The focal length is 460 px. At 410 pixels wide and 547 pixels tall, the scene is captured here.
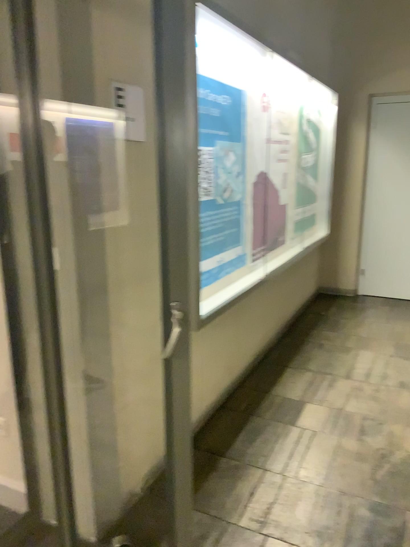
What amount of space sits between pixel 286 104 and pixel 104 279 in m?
2.26

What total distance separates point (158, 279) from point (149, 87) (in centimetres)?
63

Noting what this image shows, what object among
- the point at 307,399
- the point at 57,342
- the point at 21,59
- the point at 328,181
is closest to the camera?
the point at 21,59

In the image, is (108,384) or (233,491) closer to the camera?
(108,384)

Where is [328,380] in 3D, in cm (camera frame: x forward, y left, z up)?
(325, -89, -80)

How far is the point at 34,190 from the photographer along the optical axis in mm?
1256

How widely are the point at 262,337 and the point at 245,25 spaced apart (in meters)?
2.14

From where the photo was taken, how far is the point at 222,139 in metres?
2.45

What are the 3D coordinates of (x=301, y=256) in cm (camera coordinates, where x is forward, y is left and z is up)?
(423, -90, 10)

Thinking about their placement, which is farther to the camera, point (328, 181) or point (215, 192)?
point (328, 181)

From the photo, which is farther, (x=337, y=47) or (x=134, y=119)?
(x=337, y=47)

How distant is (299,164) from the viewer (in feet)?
12.4

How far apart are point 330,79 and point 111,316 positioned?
4.05 m

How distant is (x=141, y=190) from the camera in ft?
4.44

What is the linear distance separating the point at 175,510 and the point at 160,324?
2.22 ft

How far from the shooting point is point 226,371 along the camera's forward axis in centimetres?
292

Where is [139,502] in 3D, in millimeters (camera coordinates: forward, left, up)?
(1587, 228, -818)

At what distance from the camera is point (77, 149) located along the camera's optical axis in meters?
1.56

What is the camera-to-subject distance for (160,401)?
214cm

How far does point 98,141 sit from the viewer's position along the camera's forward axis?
1337mm

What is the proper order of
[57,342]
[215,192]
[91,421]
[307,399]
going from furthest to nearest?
[307,399], [215,192], [91,421], [57,342]

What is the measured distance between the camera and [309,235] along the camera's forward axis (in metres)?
4.22

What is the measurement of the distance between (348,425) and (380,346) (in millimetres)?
1346
